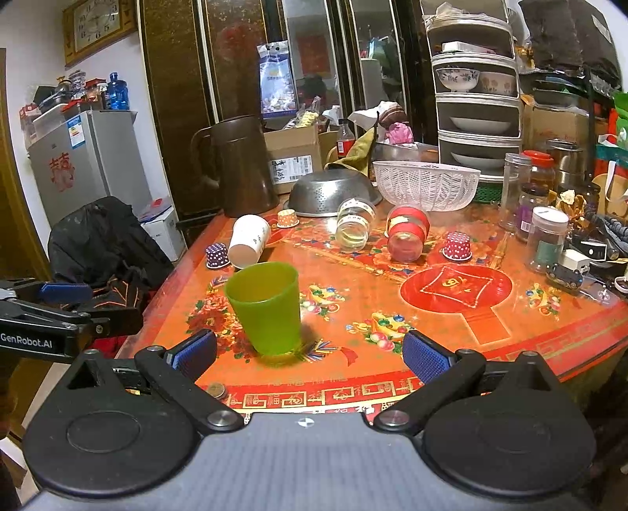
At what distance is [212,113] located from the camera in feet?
3.87

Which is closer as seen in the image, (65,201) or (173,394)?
(173,394)

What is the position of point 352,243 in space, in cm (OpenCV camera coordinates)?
(7.1, -3.3, 49.3)

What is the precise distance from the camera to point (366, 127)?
855 millimetres

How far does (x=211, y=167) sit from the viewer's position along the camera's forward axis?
74.7 cm

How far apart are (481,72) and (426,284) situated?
0.55 metres

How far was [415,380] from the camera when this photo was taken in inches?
10.02

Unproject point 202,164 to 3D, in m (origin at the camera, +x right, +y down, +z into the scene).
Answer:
(-0.297, -0.269, 0.732)

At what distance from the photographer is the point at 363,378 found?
26.9 cm

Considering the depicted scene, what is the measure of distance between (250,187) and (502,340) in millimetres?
659

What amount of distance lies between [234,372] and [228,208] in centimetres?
55.7

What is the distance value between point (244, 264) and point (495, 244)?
445 mm

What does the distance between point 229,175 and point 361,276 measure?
473 mm

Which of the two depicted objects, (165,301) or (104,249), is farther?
(104,249)

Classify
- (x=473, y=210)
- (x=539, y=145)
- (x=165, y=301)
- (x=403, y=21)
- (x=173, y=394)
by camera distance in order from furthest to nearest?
(x=403, y=21) → (x=539, y=145) → (x=473, y=210) → (x=165, y=301) → (x=173, y=394)

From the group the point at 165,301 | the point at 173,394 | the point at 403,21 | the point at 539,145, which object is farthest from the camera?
the point at 403,21

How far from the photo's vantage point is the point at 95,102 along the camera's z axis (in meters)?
1.11

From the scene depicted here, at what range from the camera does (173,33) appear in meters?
0.95

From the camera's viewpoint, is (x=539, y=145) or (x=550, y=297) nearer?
(x=550, y=297)

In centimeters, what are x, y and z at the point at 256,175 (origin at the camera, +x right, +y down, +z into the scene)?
(-14.3, -22.7, 73.0)

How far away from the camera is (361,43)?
1.09 meters

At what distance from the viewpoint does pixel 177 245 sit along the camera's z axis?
4.616 feet

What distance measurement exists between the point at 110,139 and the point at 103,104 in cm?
26.2
